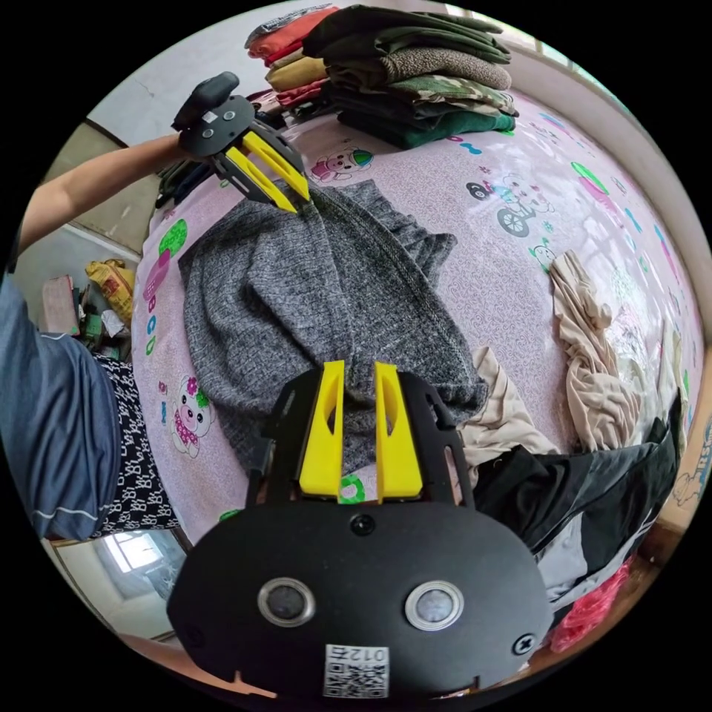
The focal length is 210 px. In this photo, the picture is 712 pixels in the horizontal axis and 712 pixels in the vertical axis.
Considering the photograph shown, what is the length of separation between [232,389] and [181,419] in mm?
223

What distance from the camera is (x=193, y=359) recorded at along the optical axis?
1.232 feet

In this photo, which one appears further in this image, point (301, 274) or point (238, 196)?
point (238, 196)

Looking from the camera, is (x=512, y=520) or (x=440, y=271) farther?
(x=440, y=271)

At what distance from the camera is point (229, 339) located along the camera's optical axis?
1.102 ft

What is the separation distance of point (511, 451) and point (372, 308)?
0.297 meters

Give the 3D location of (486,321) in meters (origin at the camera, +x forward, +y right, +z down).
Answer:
(0.292, 0.214, -0.065)

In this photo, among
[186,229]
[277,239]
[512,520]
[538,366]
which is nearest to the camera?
[512,520]

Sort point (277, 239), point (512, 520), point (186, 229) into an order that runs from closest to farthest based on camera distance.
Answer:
point (512, 520) → point (277, 239) → point (186, 229)

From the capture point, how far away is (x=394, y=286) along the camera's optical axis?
1.009 feet

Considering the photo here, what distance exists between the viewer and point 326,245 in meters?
0.336

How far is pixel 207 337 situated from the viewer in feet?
1.239

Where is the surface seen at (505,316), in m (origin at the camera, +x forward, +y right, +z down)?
(0.287, 0.251, -0.075)

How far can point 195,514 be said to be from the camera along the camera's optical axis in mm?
352

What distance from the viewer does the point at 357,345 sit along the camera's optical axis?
29.8 cm

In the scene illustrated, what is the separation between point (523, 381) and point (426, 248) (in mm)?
269

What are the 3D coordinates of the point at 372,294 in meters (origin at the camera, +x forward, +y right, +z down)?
(0.315, 0.030, -0.106)

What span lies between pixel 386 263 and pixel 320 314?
133 mm

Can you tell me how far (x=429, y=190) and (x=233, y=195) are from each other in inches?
21.87

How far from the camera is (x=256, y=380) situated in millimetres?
310

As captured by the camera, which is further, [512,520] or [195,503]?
[195,503]

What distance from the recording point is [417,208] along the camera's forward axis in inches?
13.25

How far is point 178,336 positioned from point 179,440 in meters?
0.259
